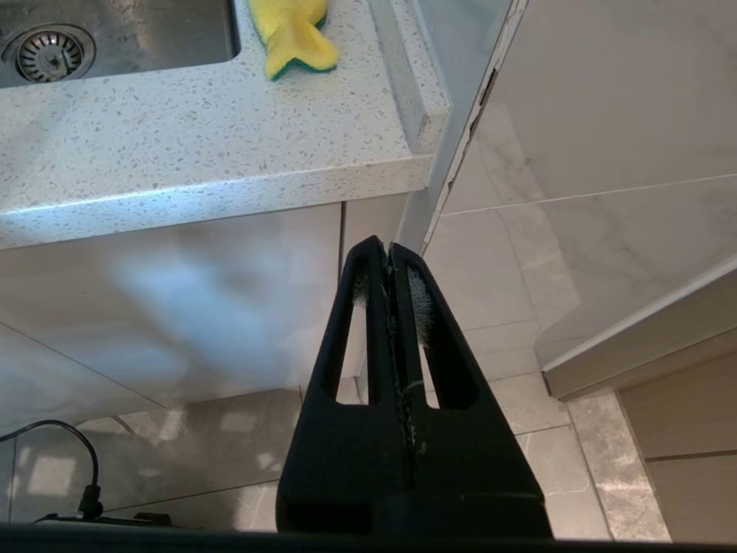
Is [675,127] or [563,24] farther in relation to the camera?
[675,127]

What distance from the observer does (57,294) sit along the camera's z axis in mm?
456

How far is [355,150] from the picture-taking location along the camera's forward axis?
33.0 cm

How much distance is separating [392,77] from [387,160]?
0.064 meters

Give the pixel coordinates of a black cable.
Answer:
(55, 423)

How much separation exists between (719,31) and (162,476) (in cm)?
117.1

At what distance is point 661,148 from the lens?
36.8 centimetres

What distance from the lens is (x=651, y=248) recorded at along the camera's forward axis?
573 millimetres

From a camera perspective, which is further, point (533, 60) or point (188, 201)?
point (188, 201)

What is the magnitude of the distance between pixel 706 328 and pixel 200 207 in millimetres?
762

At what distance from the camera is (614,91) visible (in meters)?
0.294

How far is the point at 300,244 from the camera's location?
0.459 meters

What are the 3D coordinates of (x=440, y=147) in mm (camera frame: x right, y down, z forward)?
(47, -84, 327)

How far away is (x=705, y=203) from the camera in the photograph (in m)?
0.479

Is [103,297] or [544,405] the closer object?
[103,297]

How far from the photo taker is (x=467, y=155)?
1.036 ft

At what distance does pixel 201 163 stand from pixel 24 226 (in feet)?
0.398

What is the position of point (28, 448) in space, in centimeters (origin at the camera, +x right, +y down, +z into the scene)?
(-76.4, 38.6, 105.9)

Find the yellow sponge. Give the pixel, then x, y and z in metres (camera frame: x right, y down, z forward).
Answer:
(294, 34), at (-0.050, -0.164, 0.335)
